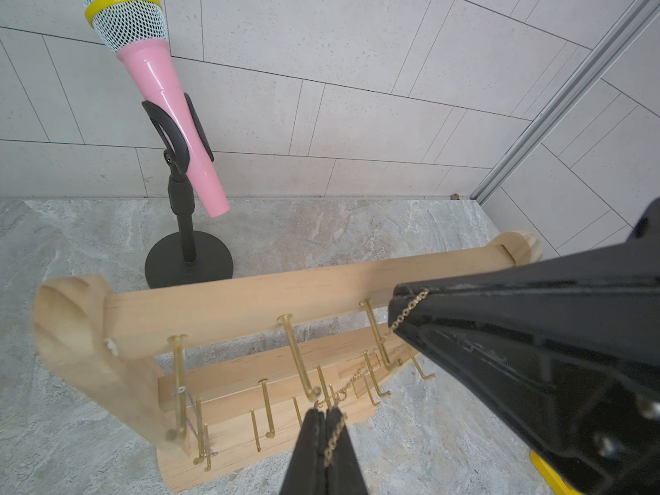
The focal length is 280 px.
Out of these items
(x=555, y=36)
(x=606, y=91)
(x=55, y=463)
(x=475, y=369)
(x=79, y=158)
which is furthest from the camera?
(x=606, y=91)

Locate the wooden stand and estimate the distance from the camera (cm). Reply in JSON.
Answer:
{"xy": [241, 301], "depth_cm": 10.4}

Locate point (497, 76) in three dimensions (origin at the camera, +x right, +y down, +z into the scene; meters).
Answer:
(0.296, -0.282, 0.512)

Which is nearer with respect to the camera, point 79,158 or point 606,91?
point 79,158

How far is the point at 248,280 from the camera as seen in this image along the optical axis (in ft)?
0.36

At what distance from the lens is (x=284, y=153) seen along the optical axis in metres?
0.49

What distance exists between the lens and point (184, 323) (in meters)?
0.09

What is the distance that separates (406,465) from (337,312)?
1.015ft

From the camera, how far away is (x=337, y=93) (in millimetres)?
441

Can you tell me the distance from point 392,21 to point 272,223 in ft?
1.06

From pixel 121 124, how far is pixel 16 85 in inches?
3.78

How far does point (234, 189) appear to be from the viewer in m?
0.51

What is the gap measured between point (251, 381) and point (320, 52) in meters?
0.40

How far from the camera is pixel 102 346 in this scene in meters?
0.08

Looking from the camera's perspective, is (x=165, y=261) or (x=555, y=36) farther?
(x=555, y=36)

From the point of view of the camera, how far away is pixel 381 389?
1.218 feet

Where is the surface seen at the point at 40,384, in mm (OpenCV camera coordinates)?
(-292, 130, 271)

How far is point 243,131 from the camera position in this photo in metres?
0.44
